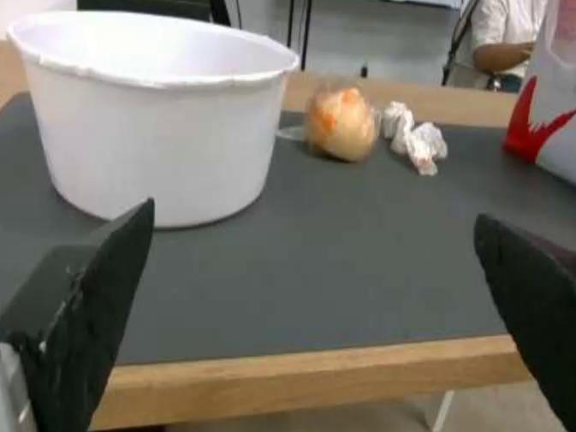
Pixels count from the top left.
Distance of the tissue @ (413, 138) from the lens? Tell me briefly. 0.511 m.
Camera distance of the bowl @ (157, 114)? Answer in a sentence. I'd say 0.282 m.
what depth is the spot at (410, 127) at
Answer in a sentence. The spot at (410, 127) sits about 0.540 m away.
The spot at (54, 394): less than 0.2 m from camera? Yes.
